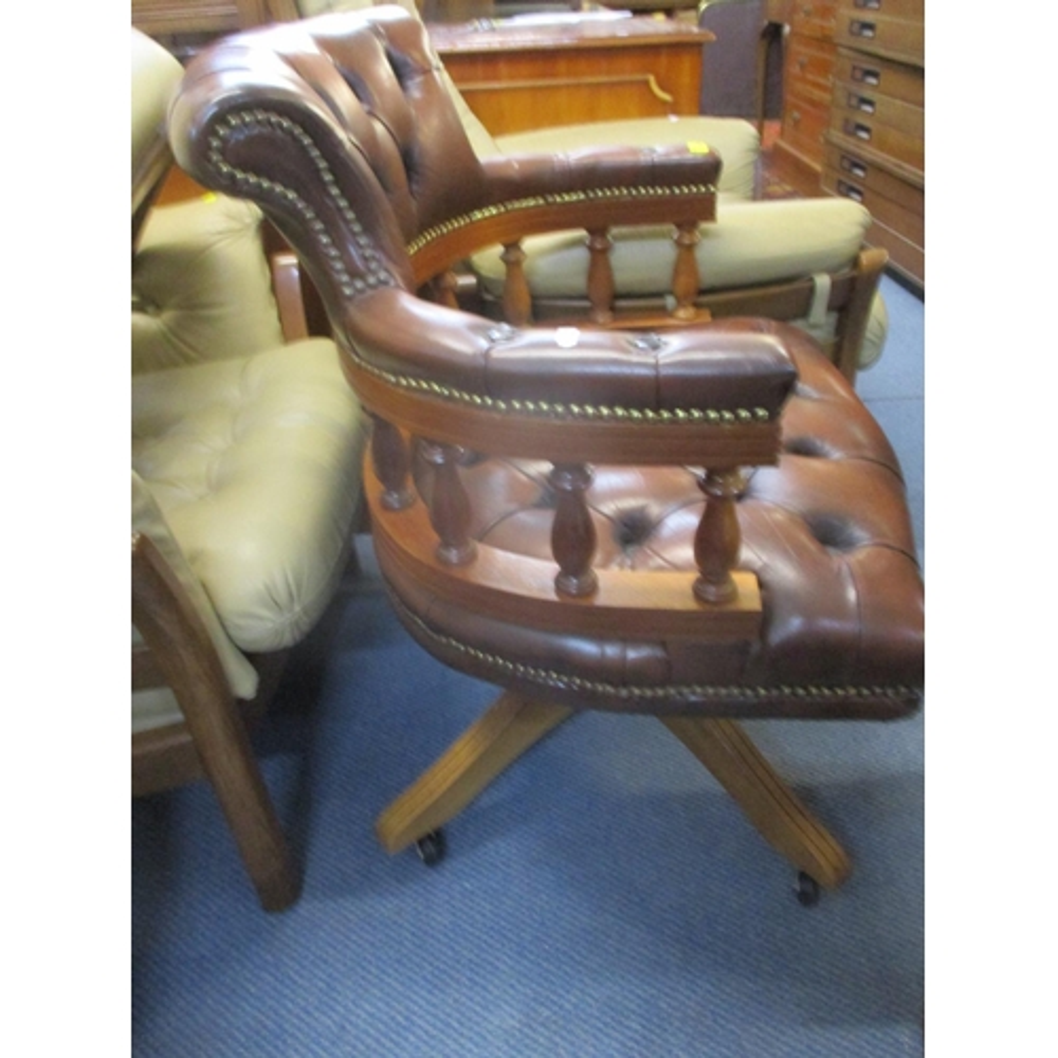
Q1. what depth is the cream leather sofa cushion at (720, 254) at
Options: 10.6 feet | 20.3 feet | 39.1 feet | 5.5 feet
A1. 5.5 feet

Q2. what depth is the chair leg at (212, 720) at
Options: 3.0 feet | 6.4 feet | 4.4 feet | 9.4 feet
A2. 4.4 feet

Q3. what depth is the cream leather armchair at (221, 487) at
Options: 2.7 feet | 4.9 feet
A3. 4.9 feet

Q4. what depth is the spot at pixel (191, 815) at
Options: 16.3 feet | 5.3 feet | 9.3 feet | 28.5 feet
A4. 5.3 feet

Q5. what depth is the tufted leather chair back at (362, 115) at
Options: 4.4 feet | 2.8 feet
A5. 4.4 feet

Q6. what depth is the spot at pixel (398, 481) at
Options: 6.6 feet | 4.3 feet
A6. 4.3 feet

